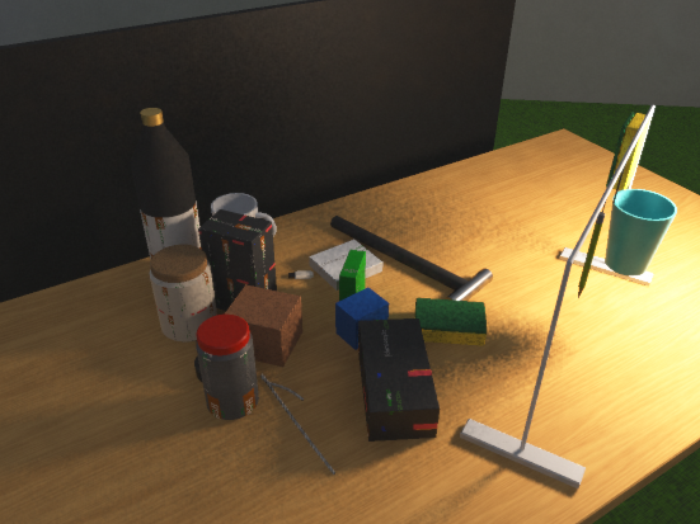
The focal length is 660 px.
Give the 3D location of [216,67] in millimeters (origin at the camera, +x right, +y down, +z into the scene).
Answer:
(-273, -398, 1359)

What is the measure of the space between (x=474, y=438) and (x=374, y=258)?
411mm

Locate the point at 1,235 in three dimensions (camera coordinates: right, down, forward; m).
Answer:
(-0.679, -0.052, 1.299)

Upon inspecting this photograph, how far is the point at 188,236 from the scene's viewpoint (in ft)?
3.508

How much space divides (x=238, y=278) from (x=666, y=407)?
658mm

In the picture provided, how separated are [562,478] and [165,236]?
681 mm

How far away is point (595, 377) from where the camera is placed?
38.26 inches

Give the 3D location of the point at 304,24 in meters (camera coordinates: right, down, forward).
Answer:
(-0.098, -0.508, 1.415)

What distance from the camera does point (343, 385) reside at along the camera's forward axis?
3.141 ft

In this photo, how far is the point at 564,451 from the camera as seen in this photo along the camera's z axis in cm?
86.4

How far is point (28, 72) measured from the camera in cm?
117.7

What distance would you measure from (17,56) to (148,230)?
0.409 meters

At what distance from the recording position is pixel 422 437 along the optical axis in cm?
87.7

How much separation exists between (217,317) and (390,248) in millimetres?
426

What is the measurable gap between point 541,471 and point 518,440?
0.048 m

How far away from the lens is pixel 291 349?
100.8 cm

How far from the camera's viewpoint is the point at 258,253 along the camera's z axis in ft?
3.307

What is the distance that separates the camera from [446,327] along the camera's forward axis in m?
1.011
